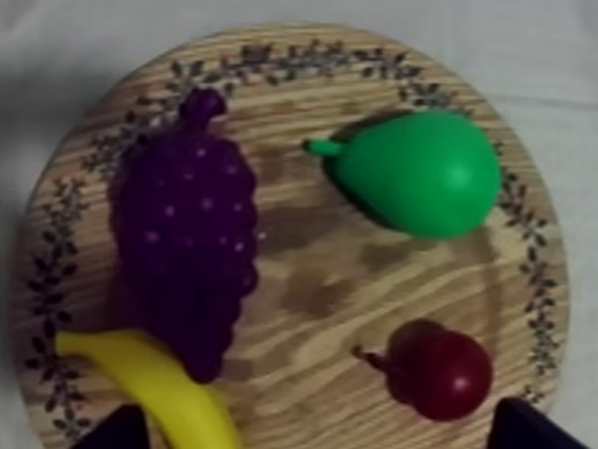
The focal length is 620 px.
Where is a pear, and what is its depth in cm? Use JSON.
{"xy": [416, 165], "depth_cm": 29.4}
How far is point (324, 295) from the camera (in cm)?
34.5
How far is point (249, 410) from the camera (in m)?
0.339
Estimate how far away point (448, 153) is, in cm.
29.1
